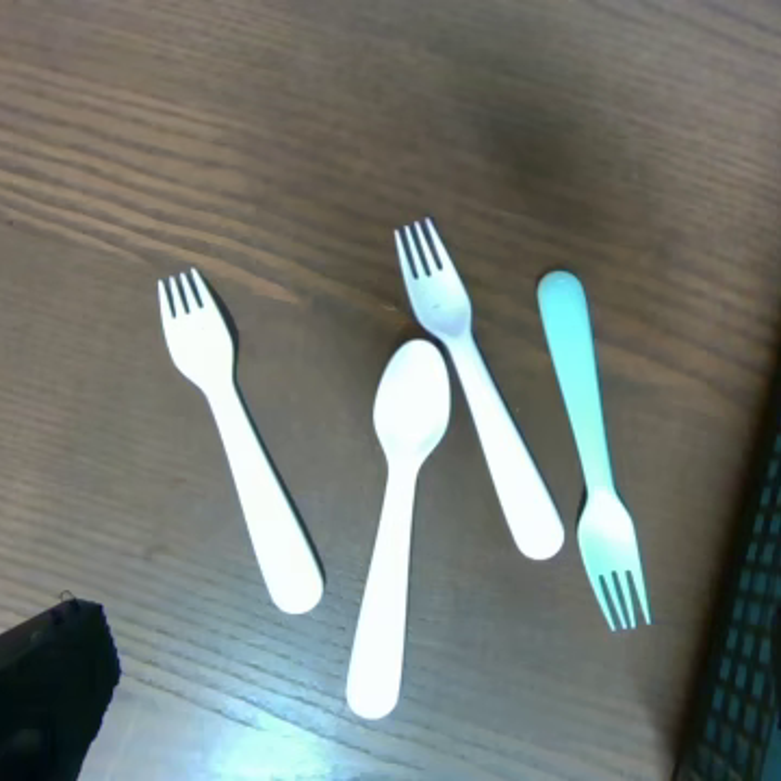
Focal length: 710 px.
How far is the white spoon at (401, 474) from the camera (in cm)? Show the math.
Real size ~ 16.2 cm
Edges: (367, 717), (421, 341)
Size in pixels = sqrt((421 - 367)**2 + (717 - 341)**2) = 380 px
Distance from the camera = focal length * real size / size in pixels = 710 * 16.2 / 380 = 30.3 cm
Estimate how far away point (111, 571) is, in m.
0.297
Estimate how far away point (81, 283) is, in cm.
31.5
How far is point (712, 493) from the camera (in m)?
0.322
